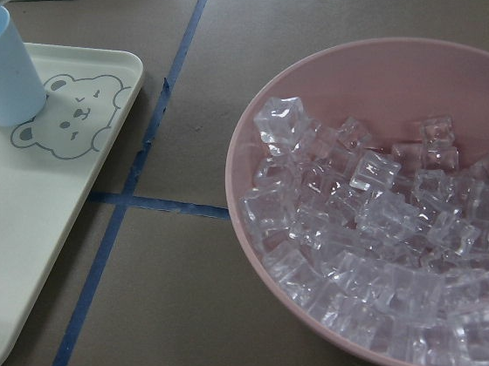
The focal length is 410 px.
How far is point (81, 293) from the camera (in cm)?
28.7
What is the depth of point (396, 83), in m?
0.274
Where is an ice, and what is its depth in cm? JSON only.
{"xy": [376, 172], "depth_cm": 26.5}
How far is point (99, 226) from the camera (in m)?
0.314
